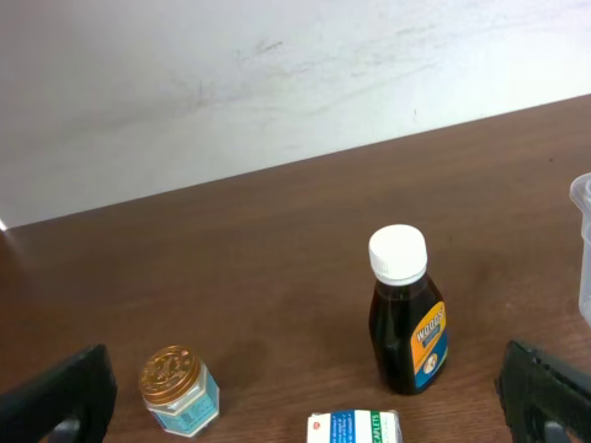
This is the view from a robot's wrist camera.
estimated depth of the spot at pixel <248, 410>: 11.0 inches
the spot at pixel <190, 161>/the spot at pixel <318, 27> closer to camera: the spot at pixel <318, 27>
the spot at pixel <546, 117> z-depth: 21.2 inches
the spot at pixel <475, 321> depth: 11.5 inches
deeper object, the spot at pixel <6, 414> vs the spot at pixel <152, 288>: the spot at pixel <152, 288>
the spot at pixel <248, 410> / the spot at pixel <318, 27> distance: 18.4 inches
